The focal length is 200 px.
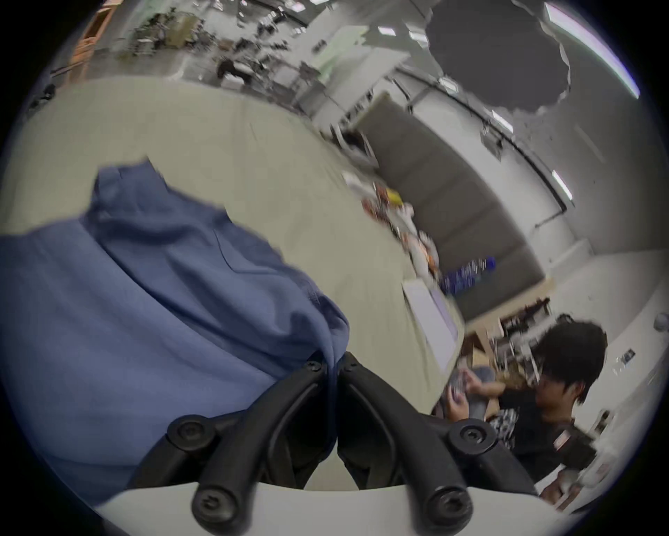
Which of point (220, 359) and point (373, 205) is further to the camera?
point (373, 205)

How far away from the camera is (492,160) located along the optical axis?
4245mm

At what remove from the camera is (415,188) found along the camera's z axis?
2.351ft

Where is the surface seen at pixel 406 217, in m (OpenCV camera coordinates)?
(0.263, -0.188, 0.682)

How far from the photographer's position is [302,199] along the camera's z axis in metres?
0.349

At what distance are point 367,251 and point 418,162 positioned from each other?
57.5 cm

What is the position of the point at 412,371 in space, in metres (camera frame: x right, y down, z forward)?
(0.128, 0.169, 0.281)

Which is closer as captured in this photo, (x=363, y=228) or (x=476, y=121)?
(x=363, y=228)

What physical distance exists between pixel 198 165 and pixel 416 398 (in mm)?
492

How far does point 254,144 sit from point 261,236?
10.66 inches

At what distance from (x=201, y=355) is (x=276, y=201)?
0.814 ft

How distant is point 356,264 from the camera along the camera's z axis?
343 millimetres

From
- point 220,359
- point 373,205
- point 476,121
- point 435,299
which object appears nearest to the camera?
point 220,359

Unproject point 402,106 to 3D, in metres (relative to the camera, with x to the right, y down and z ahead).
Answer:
(0.327, -0.781, 0.709)

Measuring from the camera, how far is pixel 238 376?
0.426 feet

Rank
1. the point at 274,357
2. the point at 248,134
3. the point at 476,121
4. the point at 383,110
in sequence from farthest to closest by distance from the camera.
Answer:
the point at 476,121, the point at 383,110, the point at 248,134, the point at 274,357

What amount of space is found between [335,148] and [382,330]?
72.9cm

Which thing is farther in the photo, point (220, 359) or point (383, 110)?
point (383, 110)

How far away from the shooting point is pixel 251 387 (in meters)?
0.131

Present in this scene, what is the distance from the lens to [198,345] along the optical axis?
0.399 ft

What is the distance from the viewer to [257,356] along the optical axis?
0.486 feet

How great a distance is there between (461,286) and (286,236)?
0.593m

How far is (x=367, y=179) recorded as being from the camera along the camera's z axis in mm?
695
